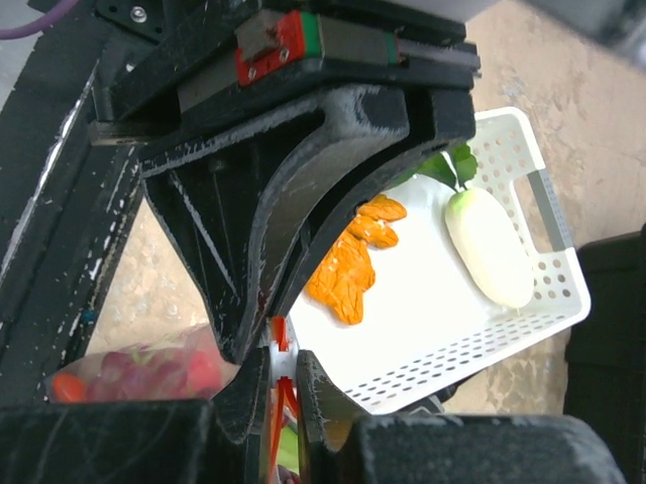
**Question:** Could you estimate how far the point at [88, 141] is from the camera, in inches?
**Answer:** Roughly 13.8in.

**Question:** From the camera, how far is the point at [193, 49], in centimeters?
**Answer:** Around 9.9cm.

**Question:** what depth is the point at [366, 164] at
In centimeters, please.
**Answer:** Around 11.8cm.

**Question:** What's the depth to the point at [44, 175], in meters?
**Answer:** 0.331m from the camera.

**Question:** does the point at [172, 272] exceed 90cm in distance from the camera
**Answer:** no

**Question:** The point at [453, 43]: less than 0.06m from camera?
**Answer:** no

